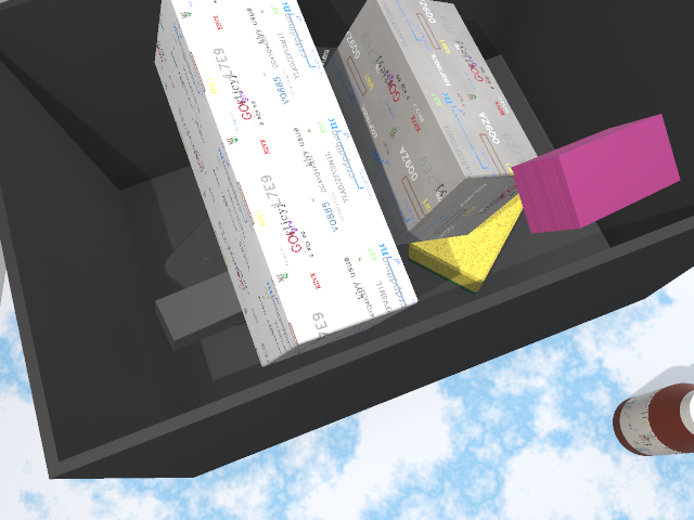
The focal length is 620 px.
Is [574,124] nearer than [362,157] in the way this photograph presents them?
No

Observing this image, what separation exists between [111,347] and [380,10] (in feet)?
0.84

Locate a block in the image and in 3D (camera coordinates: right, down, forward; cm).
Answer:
(198, 311), at (-9.7, 3.4, 40.9)

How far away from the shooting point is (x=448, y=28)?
37.4cm

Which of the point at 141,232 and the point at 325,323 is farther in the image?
the point at 141,232

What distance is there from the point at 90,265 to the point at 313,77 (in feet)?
0.63

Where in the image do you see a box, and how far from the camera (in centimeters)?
(426, 119), 33.2 centimeters

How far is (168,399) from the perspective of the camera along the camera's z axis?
46.2cm

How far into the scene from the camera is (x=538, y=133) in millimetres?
549

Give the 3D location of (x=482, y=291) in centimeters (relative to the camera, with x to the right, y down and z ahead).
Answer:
(10.9, 2.6, 50.5)

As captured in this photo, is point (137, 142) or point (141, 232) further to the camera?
point (141, 232)

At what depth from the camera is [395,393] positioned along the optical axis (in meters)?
0.46

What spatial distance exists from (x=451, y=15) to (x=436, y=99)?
0.270 feet

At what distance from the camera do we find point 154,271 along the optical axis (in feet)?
1.72

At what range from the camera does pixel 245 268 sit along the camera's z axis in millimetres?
319

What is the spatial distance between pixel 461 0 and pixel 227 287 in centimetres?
28.7

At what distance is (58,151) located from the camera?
0.42 m

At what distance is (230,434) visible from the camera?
0.34 m

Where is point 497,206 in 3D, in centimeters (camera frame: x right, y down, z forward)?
(9.0, -3.2, 37.4)
